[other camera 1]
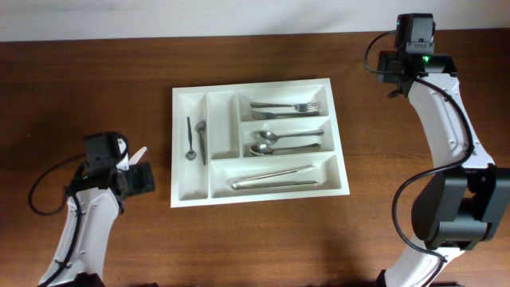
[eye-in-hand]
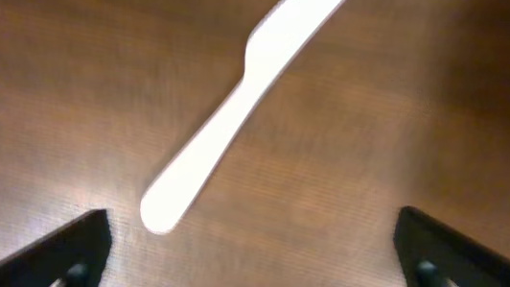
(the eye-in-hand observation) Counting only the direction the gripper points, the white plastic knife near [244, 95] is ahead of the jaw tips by 8 cm.
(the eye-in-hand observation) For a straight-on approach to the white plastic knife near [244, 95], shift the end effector 0 cm left and 1 cm up.
